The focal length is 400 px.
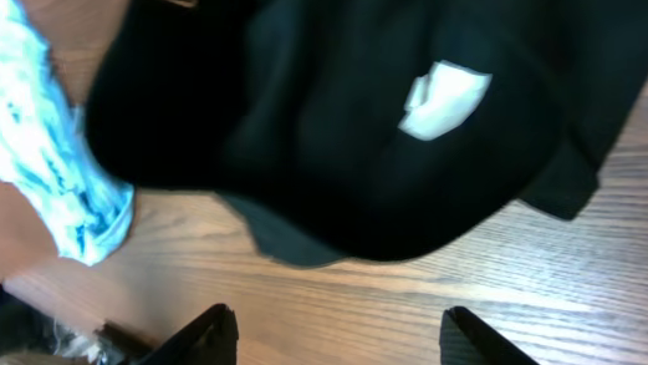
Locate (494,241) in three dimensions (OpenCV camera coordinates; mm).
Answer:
(97, 33, 226)

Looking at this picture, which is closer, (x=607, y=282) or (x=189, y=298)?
(x=607, y=282)

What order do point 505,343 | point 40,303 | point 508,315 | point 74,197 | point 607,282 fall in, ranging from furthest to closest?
point 40,303
point 74,197
point 508,315
point 607,282
point 505,343

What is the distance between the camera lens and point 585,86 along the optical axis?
0.174 meters

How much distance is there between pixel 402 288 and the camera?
10.74 inches

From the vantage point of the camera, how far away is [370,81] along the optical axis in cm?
21.7

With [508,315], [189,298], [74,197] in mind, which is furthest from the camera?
[74,197]

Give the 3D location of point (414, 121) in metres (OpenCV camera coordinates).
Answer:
(0.047, -0.031, 0.205)

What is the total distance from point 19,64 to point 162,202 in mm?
245

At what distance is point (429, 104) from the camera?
19.7 cm

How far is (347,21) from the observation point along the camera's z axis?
0.215 meters

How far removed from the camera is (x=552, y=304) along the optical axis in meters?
0.219

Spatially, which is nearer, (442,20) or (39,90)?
(442,20)

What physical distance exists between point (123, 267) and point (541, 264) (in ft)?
1.514

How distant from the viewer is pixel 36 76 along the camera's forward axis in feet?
1.463

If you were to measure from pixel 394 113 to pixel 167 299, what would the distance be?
0.371 metres

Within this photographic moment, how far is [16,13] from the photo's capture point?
1.410ft

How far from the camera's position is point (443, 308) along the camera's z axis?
26.0 centimetres

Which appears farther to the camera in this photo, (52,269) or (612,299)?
(52,269)

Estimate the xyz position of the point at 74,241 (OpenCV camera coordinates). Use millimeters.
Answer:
(-322, 75, 528)

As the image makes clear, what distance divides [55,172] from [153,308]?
20.6 cm

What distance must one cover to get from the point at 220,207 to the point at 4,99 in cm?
37.1

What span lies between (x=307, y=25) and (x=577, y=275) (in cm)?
19.7
